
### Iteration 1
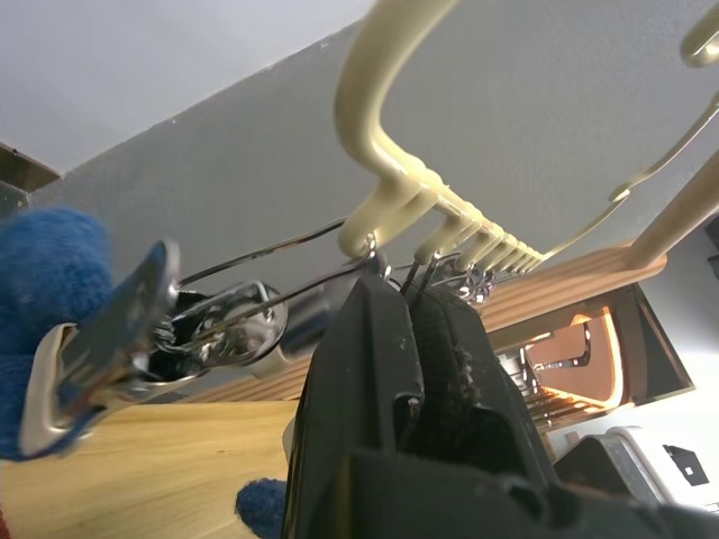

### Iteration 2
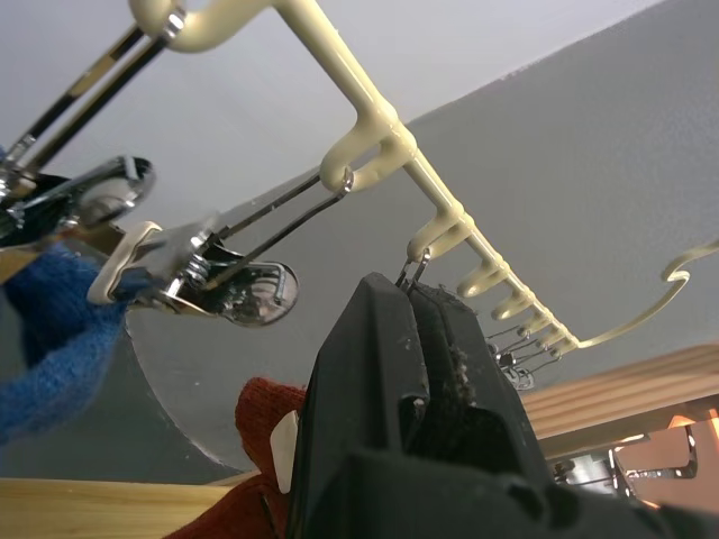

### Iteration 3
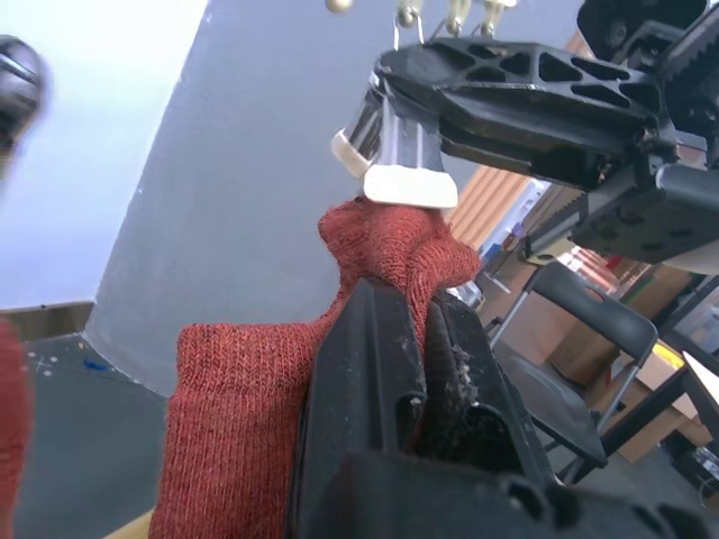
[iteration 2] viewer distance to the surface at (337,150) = 13.4 centimeters
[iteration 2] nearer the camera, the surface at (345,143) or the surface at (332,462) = The surface at (332,462)
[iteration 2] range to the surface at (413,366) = 6.6 centimeters
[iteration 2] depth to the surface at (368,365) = 6.5 centimeters
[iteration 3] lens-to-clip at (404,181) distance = 10.7 centimeters
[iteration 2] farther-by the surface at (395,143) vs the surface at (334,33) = 2.1 centimeters
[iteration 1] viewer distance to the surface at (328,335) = 7.7 centimeters
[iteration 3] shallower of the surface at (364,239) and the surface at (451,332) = The surface at (451,332)
